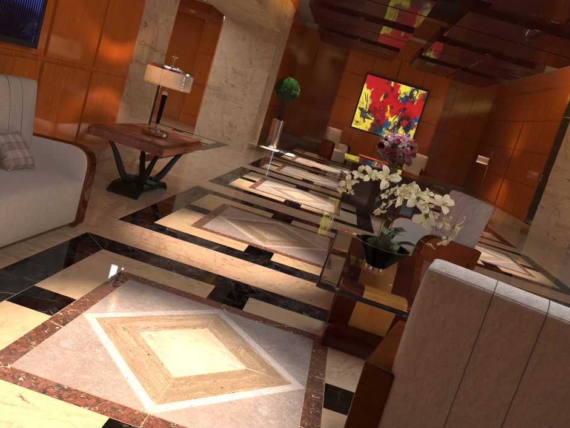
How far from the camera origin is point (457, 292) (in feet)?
5.16

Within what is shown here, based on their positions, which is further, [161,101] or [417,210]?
[417,210]

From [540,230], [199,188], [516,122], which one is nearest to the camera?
[199,188]

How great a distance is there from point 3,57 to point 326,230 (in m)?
3.80

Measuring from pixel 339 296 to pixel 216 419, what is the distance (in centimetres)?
114

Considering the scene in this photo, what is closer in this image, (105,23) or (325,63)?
(105,23)

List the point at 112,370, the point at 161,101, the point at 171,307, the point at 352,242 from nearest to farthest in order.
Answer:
the point at 112,370 < the point at 171,307 < the point at 352,242 < the point at 161,101

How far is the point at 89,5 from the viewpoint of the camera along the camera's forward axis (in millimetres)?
4460

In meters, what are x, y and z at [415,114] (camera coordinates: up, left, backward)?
(3.06, -4.02, -16.27)

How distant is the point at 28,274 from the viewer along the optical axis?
295 centimetres

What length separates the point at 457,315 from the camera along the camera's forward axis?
158cm

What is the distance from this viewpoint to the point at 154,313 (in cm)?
295

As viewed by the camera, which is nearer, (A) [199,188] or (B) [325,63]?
(A) [199,188]

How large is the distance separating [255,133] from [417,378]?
37.7 feet

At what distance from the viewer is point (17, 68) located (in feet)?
12.5

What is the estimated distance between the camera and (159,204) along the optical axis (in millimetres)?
5203

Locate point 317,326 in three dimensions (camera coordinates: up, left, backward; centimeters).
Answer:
(-71, -21, -344)

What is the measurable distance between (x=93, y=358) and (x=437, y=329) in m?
1.51

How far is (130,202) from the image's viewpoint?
4987mm

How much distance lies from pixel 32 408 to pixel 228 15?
10912 mm

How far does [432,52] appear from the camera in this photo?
1174cm

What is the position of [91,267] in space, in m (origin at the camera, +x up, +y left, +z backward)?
(-0.32, 1.17, -3.29)

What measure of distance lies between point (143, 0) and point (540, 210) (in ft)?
32.2
